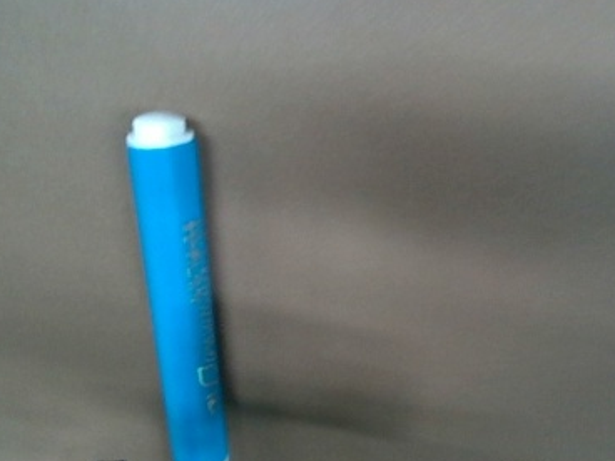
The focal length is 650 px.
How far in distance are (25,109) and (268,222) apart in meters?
0.063

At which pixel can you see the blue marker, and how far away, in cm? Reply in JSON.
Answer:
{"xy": [186, 328], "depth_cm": 16.3}

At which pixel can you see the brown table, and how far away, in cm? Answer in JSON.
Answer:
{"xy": [584, 44], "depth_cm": 14.0}

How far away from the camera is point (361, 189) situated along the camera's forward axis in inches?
6.17

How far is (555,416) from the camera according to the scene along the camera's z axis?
17.1 cm

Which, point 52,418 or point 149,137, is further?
point 52,418

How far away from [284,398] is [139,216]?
63 mm

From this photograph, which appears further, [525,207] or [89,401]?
[89,401]

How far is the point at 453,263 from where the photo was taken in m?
0.160

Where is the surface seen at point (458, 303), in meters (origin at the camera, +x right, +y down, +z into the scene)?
(0.039, 0.019, 0.164)

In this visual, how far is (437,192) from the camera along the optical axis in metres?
0.155

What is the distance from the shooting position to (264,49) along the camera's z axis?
149 mm

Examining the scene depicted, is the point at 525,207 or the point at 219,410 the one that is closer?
the point at 525,207

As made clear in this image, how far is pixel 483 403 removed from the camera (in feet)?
0.565

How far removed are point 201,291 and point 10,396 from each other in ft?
0.228

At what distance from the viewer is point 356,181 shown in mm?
156

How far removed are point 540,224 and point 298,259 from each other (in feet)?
0.200

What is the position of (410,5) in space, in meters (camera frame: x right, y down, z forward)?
(0.023, -0.050, 0.142)

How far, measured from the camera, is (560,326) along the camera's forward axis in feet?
0.533
